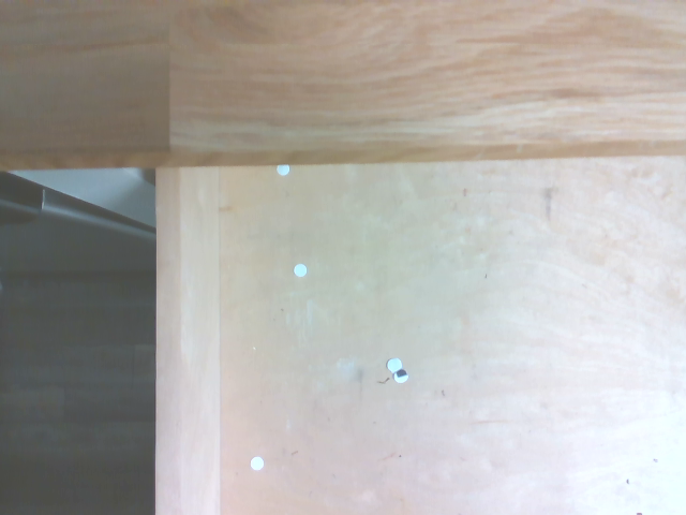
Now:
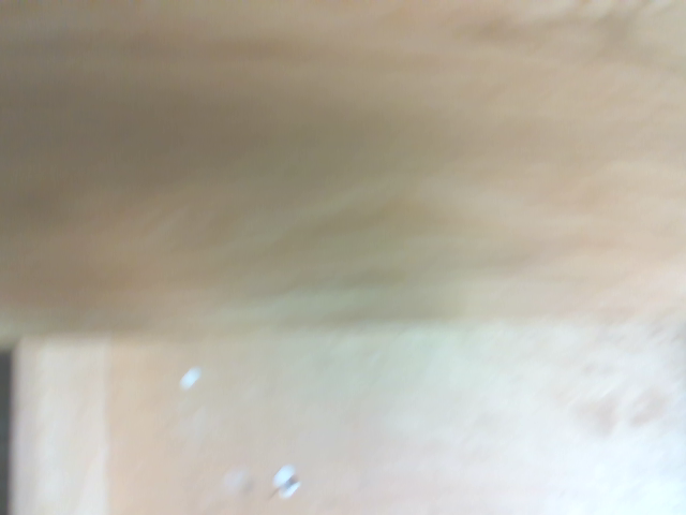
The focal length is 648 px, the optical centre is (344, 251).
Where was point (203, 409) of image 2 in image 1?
[312, 300]
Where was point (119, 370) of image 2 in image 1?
[229, 260]
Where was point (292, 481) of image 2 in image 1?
[401, 372]
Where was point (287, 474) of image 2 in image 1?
[397, 365]
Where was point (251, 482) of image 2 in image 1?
[359, 373]
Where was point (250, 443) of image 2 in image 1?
[358, 335]
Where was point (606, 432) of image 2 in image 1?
out of view
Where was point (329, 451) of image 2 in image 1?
[438, 345]
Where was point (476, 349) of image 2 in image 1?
[590, 247]
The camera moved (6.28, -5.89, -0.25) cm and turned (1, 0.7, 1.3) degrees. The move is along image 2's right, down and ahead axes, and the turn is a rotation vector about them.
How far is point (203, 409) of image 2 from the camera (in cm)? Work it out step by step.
Same point in image 1: (312, 300)
Lens distortion: small
Corrected for the turn = (312, 300) rotated by (-1, -0.7, -1.3) degrees = (305, 312)
Disparity in x = 305 - 203 = 102 px
Pixels from centre = 305 - 344 = -39 px
Depth = (focal length * move right - pixels from centre * move ahead) / disparity = (648 * 6.28 - (-39) * (-0.25)) / 102 = (4069.44 - 9.75) / 102 = 4059.69 / 102 = 39.8 cm
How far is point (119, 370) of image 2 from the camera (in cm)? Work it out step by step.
Same point in image 1: (229, 260)
Lens distortion: small
Corrected for the turn = (229, 260) rotated by (-1, -0.7, -1.3) degrees = (221, 274)
Disparity in x = 221 - 119 = 102 px
Pixels from centre = 221 - 344 = -123 px
Depth = (focal length * move right - pixels from centre * move ahead) / disparity = (648 * 6.28 - (-123) * (-0.25)) / 102 = (4069.44 - 30.75) / 102 = 4038.69 / 102 = 39.6 cm
